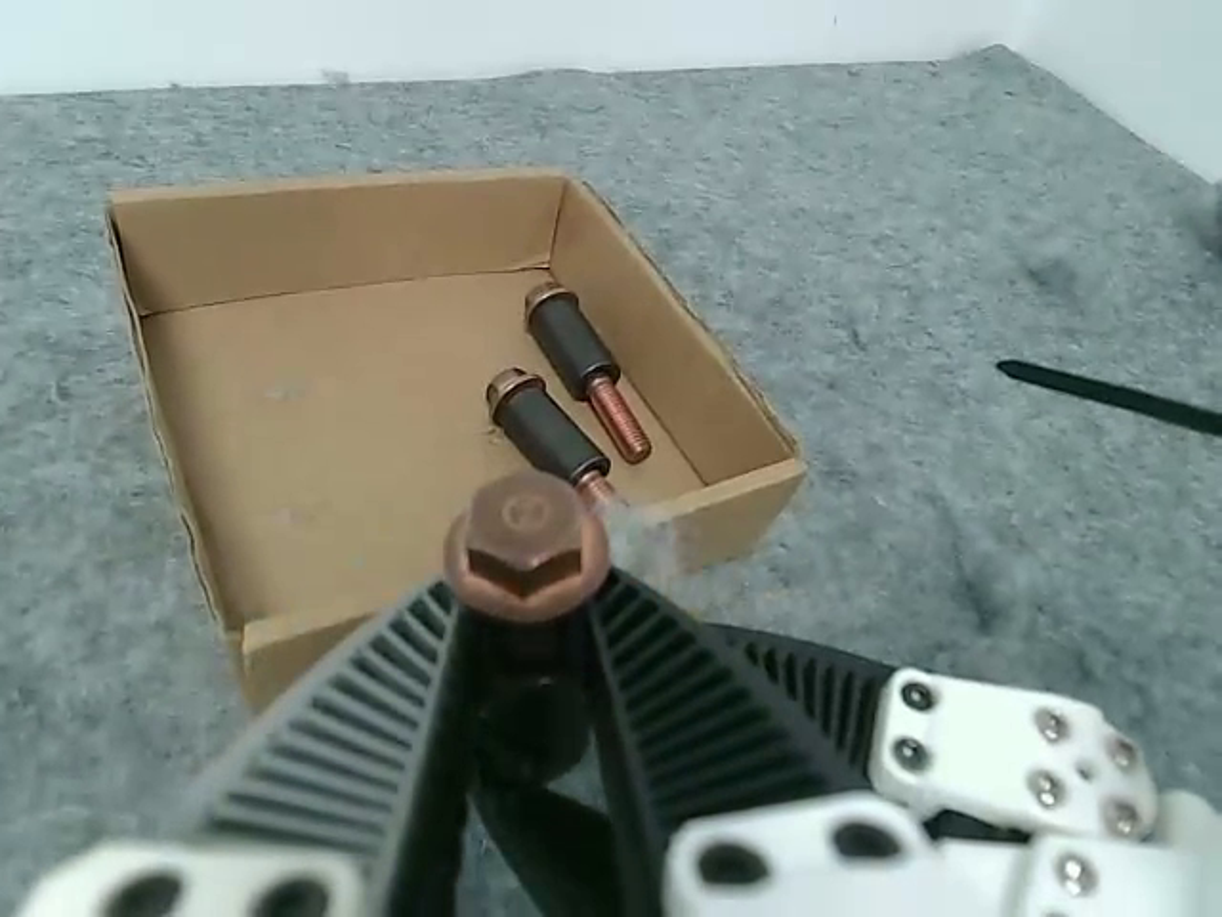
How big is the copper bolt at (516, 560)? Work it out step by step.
Physical size ≈ 1.9 cm
Endpoints: (471, 606), (578, 499)
Size in the image = √((578 − 471)² + (606 − 499)²) = 151 px
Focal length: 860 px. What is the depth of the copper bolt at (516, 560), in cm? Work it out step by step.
Depth = focal length × physical size / size in the image = 860 × 1.9 / 151 = 10.8 cm
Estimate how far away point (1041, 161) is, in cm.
52.7
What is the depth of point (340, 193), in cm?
27.3
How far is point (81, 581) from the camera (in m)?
0.212
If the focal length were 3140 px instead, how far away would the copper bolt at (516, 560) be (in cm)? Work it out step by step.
Depth = focal length × physical size / size in the image = 3140 × 1.9 / 151 = 39.5 cm
